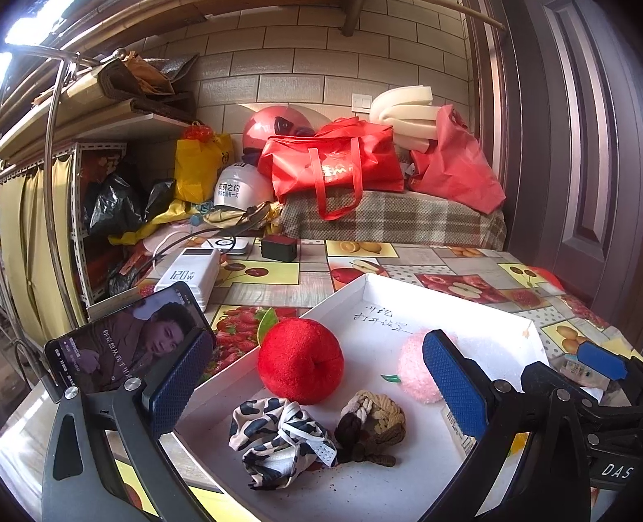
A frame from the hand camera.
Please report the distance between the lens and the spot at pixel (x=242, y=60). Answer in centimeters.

80.1cm.

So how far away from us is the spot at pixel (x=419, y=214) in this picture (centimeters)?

70.0cm.

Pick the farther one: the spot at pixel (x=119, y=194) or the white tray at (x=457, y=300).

The spot at pixel (x=119, y=194).

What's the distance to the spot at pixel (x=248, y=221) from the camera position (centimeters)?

73.7cm.

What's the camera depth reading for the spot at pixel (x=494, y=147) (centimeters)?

72.0cm.

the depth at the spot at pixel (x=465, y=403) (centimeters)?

6.7cm.

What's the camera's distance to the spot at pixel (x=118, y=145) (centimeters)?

70.4cm.

